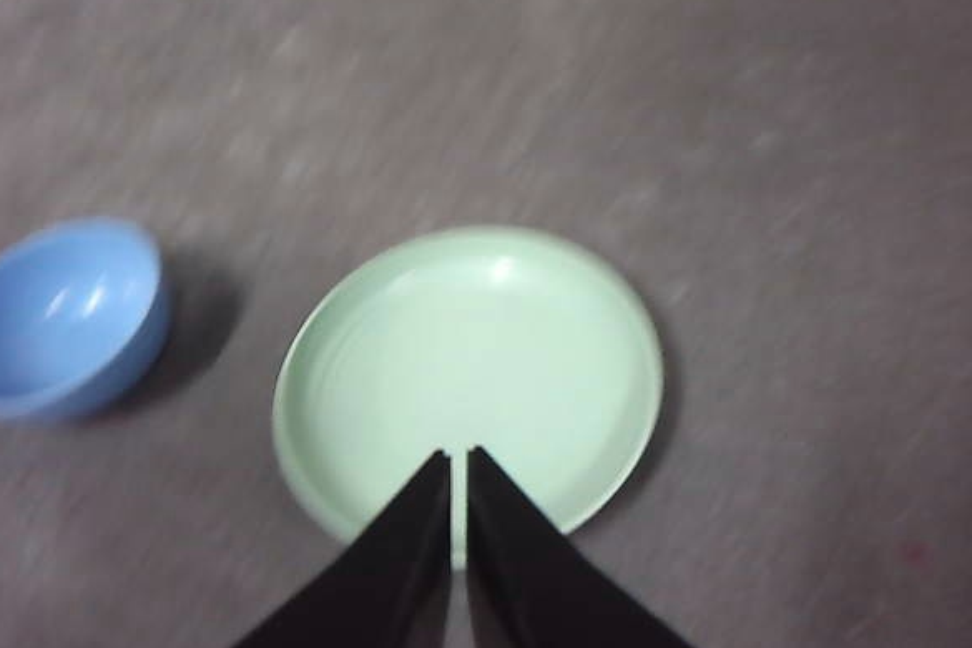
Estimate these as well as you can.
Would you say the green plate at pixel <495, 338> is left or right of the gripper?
right

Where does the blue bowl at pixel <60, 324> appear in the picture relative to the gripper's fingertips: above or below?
above

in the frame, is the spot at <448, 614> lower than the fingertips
yes

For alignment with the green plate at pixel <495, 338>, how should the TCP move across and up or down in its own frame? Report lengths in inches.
0.9 in right, 4.2 in down

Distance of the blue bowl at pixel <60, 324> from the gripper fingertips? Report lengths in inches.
17.6 in

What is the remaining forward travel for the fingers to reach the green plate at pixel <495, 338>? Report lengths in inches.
11.1 in

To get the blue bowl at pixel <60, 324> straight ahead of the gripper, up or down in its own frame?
down

